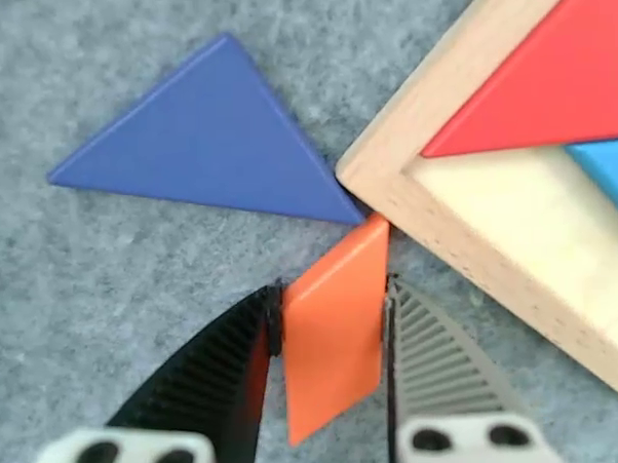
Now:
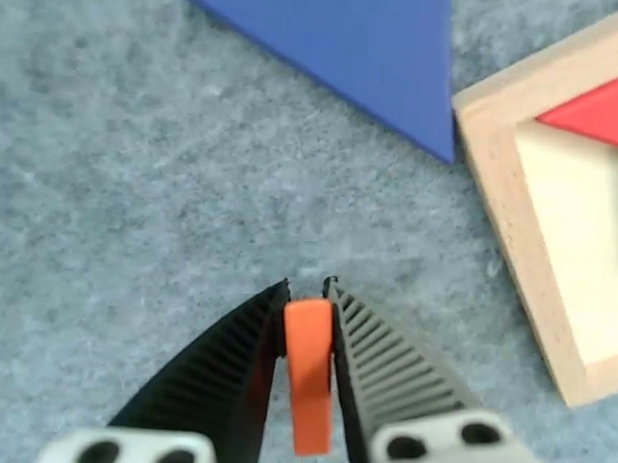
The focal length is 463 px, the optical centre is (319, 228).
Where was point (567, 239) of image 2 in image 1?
[539, 243]
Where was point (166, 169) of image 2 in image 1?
[127, 312]
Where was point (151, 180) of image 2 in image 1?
[118, 325]
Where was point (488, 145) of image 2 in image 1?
[385, 195]
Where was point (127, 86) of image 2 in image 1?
[60, 261]
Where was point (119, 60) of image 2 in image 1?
[43, 244]
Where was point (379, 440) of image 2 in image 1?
on the gripper
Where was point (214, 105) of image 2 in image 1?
[134, 249]
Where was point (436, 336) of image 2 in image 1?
hidden
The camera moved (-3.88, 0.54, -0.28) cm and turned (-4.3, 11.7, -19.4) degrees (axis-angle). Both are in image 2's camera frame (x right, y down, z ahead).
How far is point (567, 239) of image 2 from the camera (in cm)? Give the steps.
In image 1: (539, 243)
Lens distortion: small
With the camera's turn undone = (539, 243) rotated by (4.3, -11.7, 19.4) degrees = (423, 261)
Shift in x = 423 − 567 = -144 px
Pixels from centre = 423 − 319 = 104 px
Depth = (focal length × move right − pixels from centre × move ahead) / shift = (463 × (-3.88) − 104 × (-0.28)) / (-144) = (-1796.44 − (-29.12)) / (-144) = -1767.32 / (-144) = 12.3 cm
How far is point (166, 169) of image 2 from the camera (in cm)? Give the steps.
In image 1: (127, 312)
Lens distortion: small
With the camera's turn undone = (127, 312) rotated by (4.3, -11.7, 19.4) degrees = (-7, 192)
Shift in x = -7 − 166 = -173 px
Pixels from centre = -7 − 319 = -326 px
Depth = (focal length × move right − pixels from centre × move ahead) / shift = (463 × (-3.88) − (-326) × (-0.28)) / (-173) = (-1796.44 − 91.28) / (-173) = -1887.72 / (-173) = 10.9 cm
